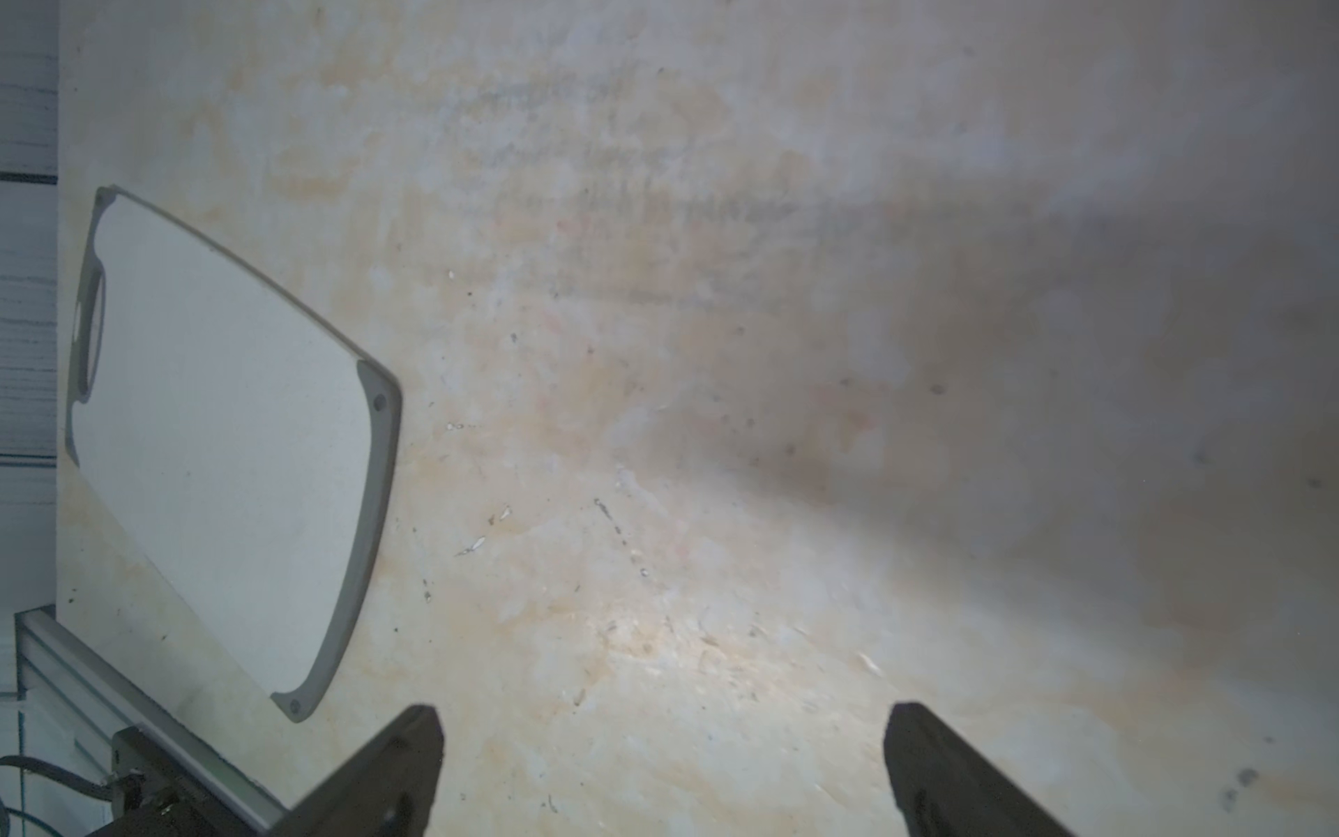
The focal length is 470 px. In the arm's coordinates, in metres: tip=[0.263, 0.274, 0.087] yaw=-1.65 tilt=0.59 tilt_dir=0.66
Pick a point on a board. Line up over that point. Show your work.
Board: pixel (218, 436)
Where the gripper would land: (749, 584)
Offset right in the picture ≈ -0.321 m
Offset up in the picture ≈ 0.039 m
Picture right, in the arm's axes = (cos(yaw), sin(yaw)) = (cos(-1.65), sin(-1.65)) = (-0.079, -0.997)
Picture up, in the arm's axes = (-sin(yaw), cos(yaw)) = (0.997, -0.079)
Move = offset right × picture right + offset up × picture up = -0.321 × (-0.079, -0.997) + 0.039 × (0.997, -0.079) = (0.064, 0.317) m
Goal = tip + move = (0.263, 0.274) + (0.064, 0.317) = (0.327, 0.591) m
Distance to move = √(0.064² + 0.317²) = 0.323 m
Lined up to begin with (within 0.02 m)? 0.323 ≥ 0.02, so no
